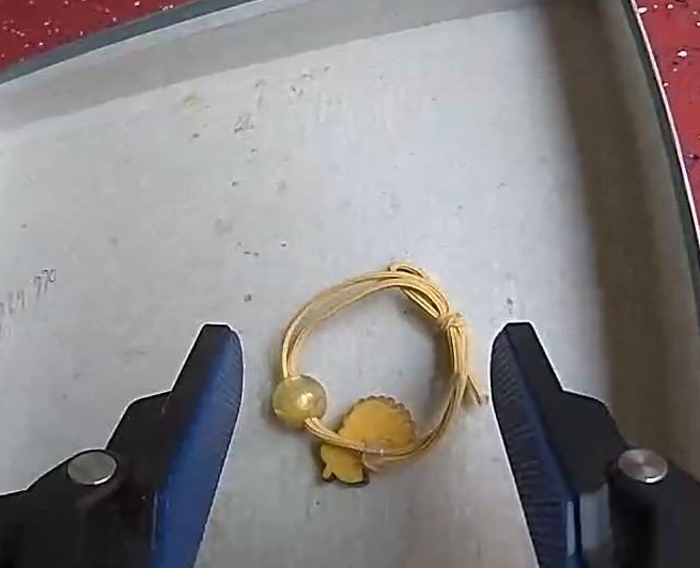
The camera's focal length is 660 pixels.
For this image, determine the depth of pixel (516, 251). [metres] 0.169m
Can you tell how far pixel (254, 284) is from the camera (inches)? 7.6in
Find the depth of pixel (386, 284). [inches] 6.8in
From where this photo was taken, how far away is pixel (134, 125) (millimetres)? 246mm
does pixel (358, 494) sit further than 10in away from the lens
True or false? false
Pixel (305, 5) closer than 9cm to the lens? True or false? false
